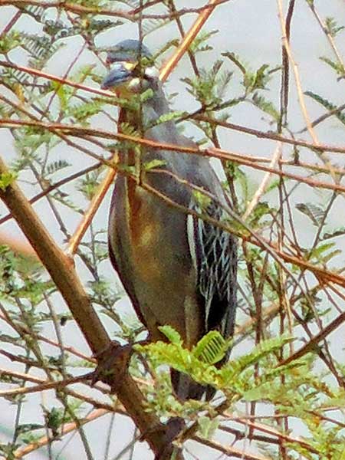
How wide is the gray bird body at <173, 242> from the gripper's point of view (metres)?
Approximately 0.12 metres.
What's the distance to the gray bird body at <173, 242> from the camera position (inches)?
It's about 63 inches away.
